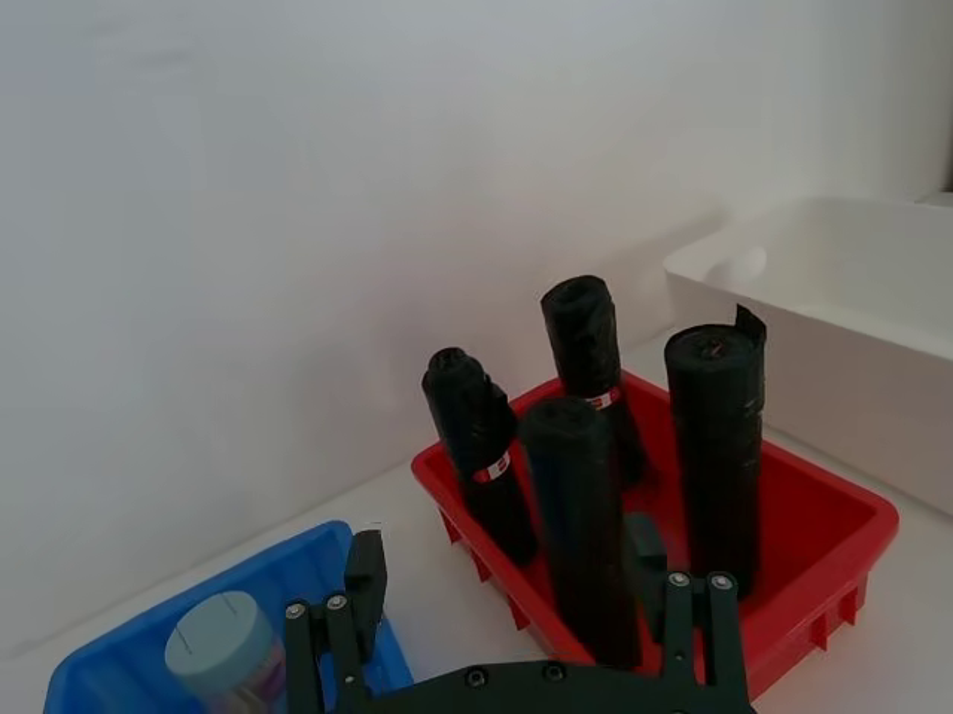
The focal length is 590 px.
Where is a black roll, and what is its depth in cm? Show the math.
Pixel: (712, 360)
Edge pixels: (678, 449), (760, 451)
Size in the image = √((760 − 678)² + (451 − 449)²) = 82 px
Physical size ≈ 3.9 cm
Depth = focal length × physical size ÷ size in the image = 590 × 3.9 ÷ 82 = 28.1 cm
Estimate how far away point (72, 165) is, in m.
0.35
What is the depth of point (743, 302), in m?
0.42
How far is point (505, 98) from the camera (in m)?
0.47
